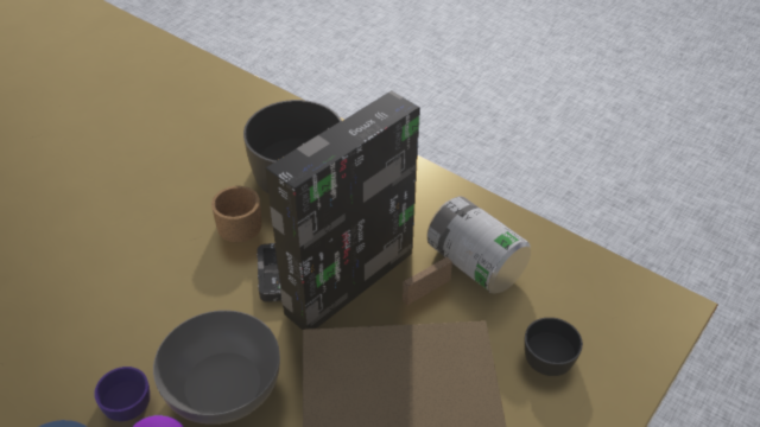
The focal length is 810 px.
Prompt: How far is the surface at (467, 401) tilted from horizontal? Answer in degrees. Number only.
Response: 0

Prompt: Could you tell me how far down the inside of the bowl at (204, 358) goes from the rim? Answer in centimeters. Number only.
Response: 5

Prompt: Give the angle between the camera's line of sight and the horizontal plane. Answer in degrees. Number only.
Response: 45

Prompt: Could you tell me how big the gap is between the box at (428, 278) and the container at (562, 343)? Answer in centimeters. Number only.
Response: 12

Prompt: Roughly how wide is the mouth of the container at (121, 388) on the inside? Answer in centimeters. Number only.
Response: 5

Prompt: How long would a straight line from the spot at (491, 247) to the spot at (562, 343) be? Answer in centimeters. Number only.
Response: 13

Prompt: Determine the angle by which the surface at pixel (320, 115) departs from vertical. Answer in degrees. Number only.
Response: 3

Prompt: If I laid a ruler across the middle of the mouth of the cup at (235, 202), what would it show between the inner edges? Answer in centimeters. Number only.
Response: 5

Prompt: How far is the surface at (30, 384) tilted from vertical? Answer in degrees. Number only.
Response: 90

